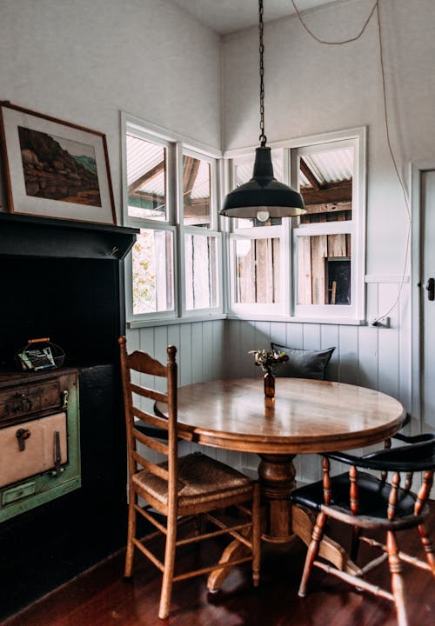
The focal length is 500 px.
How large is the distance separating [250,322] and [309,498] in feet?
6.50

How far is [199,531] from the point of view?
2.65 m

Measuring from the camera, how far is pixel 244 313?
408 centimetres

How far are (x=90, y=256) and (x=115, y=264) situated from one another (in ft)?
0.73

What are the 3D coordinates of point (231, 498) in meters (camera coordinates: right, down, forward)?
(0.06, 0.83, 2.24)

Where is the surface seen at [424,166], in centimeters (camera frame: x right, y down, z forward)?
(133, -95, 322)

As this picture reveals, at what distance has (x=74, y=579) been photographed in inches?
93.4

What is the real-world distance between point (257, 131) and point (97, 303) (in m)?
1.96

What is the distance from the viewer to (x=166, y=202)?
360cm

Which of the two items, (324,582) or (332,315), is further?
(332,315)

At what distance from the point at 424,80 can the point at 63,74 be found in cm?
224

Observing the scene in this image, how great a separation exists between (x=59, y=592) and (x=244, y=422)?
1.15 metres

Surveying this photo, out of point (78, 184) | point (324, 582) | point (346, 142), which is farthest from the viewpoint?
point (346, 142)

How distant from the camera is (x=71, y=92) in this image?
2.79 meters

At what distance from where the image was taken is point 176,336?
141 inches

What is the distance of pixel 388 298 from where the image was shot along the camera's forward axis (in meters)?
3.39

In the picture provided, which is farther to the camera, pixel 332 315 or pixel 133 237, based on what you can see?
pixel 332 315

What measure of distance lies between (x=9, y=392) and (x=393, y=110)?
293cm

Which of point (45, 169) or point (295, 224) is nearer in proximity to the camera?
point (45, 169)

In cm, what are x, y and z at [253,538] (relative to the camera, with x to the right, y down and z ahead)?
(17, 105, 232)

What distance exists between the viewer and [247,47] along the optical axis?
155 inches

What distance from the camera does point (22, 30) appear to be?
8.30ft

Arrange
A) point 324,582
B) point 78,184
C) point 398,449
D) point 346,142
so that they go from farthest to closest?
point 346,142 > point 78,184 > point 324,582 > point 398,449
